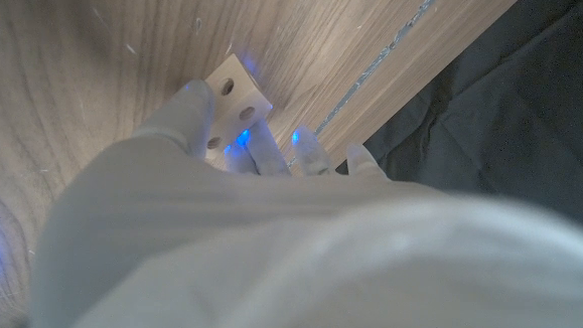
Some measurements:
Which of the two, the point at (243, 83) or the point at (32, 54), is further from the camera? the point at (243, 83)
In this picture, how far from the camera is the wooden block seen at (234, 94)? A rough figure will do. 0.14 meters
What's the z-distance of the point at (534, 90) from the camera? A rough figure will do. 0.39 meters
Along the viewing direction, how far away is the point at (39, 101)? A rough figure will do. 0.10 meters
